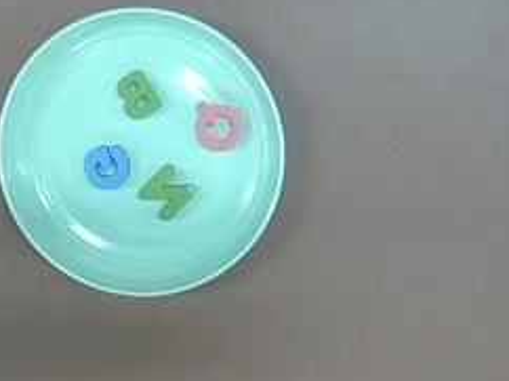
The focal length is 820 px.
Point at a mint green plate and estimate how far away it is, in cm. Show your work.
Location: (141, 139)
Endpoints: (140, 9), (140, 295)
Apparent span = 295 - 9 = 286 px
Real span ≈ 19.8 cm
Depth = focal length · real span / apparent span = 820 · 19.8 / 286 = 56.8 cm
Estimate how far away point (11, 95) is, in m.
0.55
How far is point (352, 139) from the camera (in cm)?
58.1
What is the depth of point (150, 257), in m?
0.59
